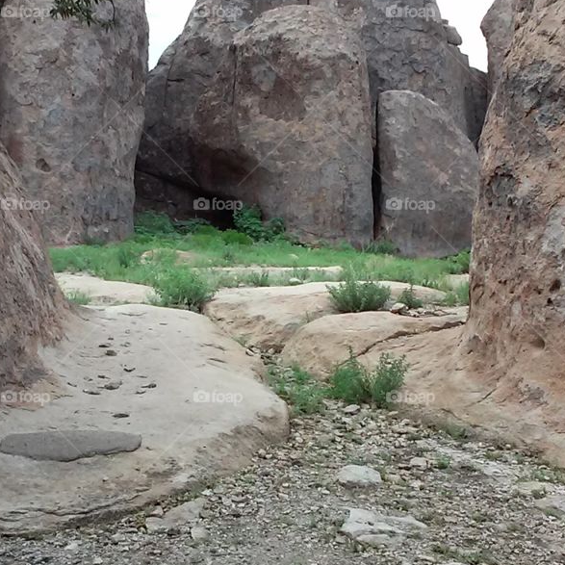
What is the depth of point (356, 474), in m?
6.39
